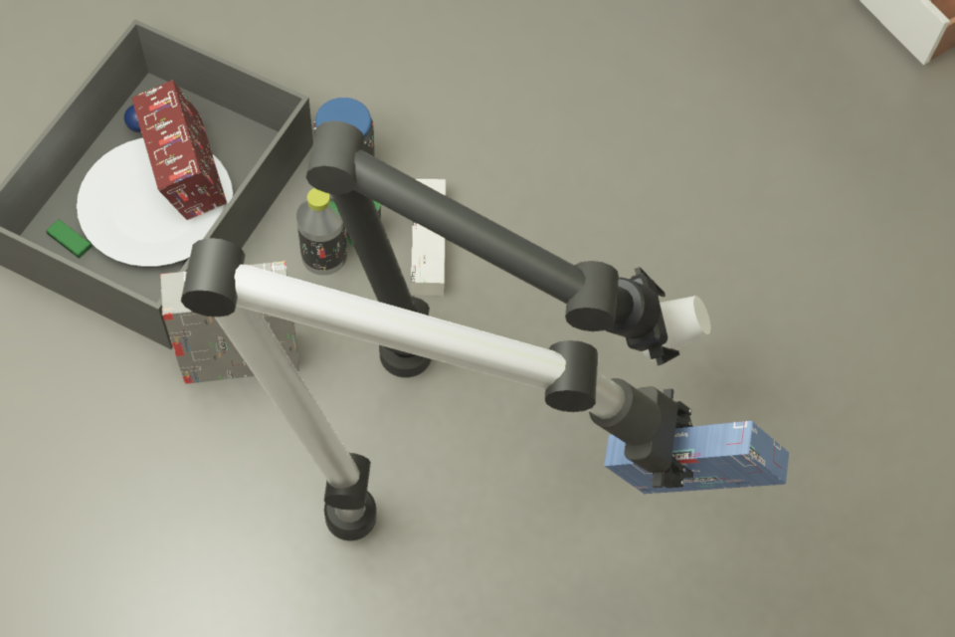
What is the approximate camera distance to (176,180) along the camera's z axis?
79.10 inches

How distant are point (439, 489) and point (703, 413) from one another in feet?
1.276

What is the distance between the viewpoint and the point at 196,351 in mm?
1921

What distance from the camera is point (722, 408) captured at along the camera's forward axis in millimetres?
2018

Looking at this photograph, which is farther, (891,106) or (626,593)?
(891,106)

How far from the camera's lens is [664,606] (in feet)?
6.164

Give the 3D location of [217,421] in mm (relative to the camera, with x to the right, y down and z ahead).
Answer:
(-358, 142, 1975)

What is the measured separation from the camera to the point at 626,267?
2.121 meters

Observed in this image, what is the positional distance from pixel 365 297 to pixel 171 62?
48.3 centimetres

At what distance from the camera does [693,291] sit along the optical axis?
2107 millimetres

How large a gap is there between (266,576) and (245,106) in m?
0.736

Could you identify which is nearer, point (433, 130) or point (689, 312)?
point (689, 312)

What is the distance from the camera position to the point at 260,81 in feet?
6.918

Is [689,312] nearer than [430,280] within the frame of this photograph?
Yes

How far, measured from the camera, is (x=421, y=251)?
81.65 inches

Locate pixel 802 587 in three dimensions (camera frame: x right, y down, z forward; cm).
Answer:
(43.0, 35.6, 189.9)

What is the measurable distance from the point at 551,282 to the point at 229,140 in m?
0.765
